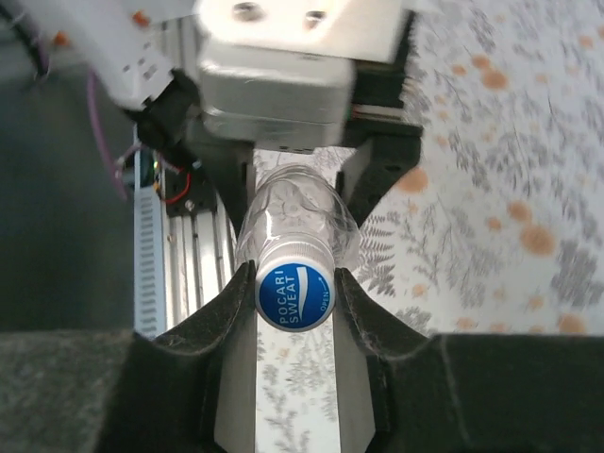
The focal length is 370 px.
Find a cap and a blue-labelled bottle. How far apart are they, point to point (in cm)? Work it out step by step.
Cap: at (294, 277), depth ≈ 12.6 cm
Blue-labelled bottle: at (298, 235), depth ≈ 14.5 cm
Offset in the image plane ≈ 1.4 cm
Depth offset = 14.5 - 12.6 = 1.9 cm
Straight-line distance = sqrt(offset in the image plane^2 + depth offset^2) = sqrt(1.4^2 + 1.9^2) = 2.4 cm
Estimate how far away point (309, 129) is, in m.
0.110
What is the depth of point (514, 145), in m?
0.514
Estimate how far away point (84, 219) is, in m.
0.532
